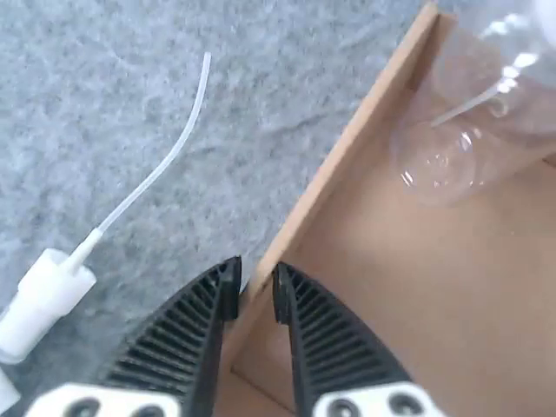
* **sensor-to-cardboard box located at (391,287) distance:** 160 millimetres.
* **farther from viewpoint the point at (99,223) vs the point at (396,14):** The point at (396,14).
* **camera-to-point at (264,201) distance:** 177 millimetres.
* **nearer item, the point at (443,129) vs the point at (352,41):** The point at (443,129).
